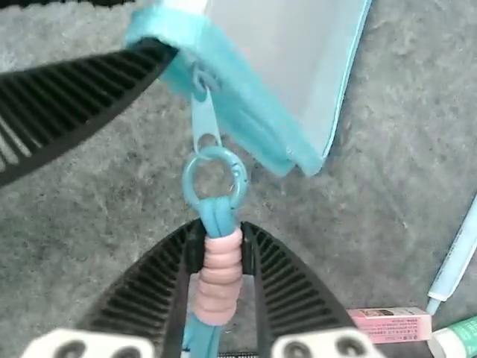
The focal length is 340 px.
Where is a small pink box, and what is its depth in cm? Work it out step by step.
Position in the image: (387, 322)
Edges: (389, 308), (390, 342)
Span in pixels = √((390 - 389)² + (342 - 308)²) = 34 px
Physical span ≈ 2.0 cm
Distance = focal length × physical span / span in pixels = 340 × 2.0 / 34 = 20.0 cm
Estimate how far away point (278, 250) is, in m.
0.115
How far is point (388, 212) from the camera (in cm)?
21.8
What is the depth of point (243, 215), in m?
0.210
